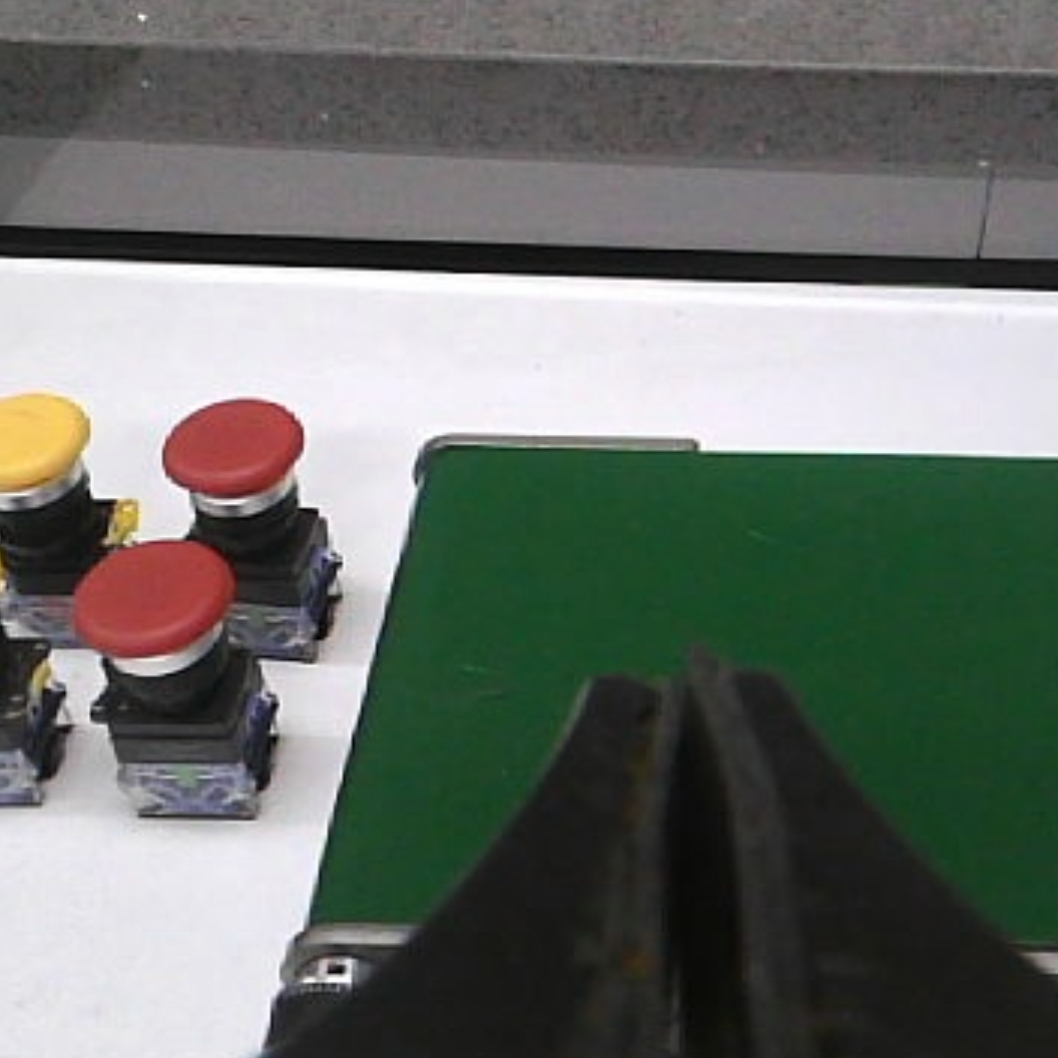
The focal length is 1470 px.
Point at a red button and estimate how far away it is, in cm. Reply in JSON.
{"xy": [232, 452], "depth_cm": 40.3}
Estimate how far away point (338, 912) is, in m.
0.30
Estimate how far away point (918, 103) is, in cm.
54.1
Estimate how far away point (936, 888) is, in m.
0.08
